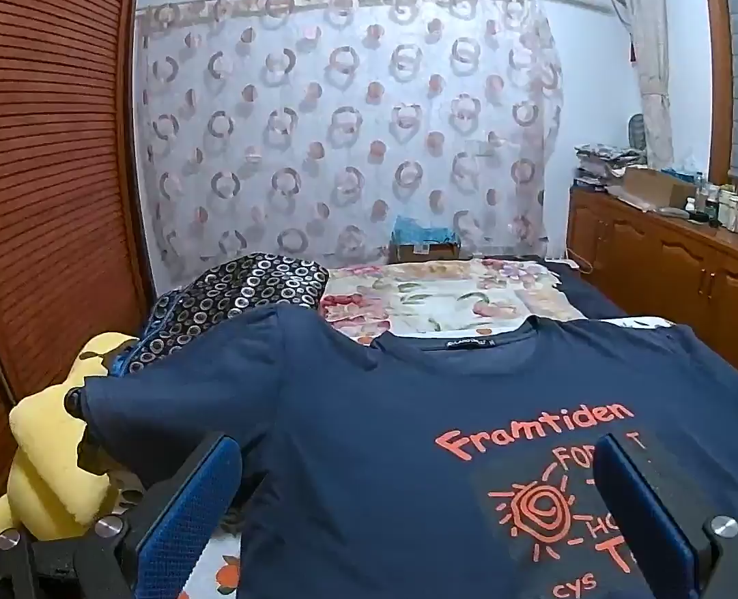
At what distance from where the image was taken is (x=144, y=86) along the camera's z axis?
1823mm

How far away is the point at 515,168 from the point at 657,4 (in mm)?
1373

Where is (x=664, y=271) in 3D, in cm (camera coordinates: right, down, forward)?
(128.2, -13.9, 151.1)

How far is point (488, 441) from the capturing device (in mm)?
337

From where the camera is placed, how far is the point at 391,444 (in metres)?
0.34

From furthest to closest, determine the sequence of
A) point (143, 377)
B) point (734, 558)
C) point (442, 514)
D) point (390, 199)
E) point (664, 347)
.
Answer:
1. point (390, 199)
2. point (664, 347)
3. point (143, 377)
4. point (442, 514)
5. point (734, 558)

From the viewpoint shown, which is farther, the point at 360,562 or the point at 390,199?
the point at 390,199

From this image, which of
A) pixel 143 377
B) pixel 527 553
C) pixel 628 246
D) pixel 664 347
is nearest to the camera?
pixel 527 553

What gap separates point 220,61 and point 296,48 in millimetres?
404

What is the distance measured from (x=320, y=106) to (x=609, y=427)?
206.3cm

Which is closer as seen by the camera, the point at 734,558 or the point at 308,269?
the point at 734,558

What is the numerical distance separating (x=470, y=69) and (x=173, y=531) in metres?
2.36

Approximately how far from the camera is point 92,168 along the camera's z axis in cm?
92.7

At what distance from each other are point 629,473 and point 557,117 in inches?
97.67

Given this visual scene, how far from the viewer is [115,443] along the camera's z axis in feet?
0.87

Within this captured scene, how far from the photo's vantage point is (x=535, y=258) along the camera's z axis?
2.27 metres

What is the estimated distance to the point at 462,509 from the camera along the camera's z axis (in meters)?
0.27

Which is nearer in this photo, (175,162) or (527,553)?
(527,553)

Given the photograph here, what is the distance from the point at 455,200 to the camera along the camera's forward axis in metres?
2.23

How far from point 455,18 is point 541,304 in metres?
1.64

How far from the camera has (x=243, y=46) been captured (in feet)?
5.99

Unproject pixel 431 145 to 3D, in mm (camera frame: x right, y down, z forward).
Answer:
(319, -822, 2122)

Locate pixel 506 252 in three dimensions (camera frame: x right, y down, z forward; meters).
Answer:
(0.787, -0.279, 2.324)
